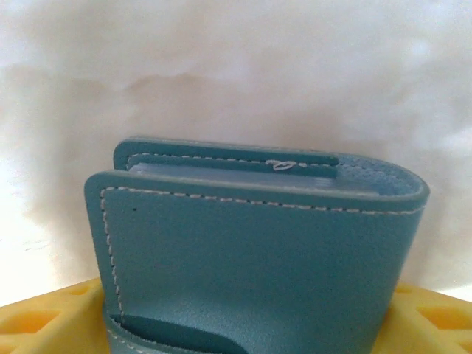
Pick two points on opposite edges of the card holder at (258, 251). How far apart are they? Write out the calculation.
Actual size ≈ 6.8 cm
Opposite edges: (94, 245), (410, 245)
Size in pixels = 410 − 94 = 316 px
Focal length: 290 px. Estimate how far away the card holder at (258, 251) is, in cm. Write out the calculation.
Distance = focal length × actual size / size in pixels = 290 × 6.8 / 316 = 6.2 cm
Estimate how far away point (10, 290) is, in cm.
9.8
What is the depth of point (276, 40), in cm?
6.6
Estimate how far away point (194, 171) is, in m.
0.070
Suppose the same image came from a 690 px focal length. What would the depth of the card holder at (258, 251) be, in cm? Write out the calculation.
Distance = focal length × actual size / size in pixels = 690 × 6.8 / 316 = 14.8 cm
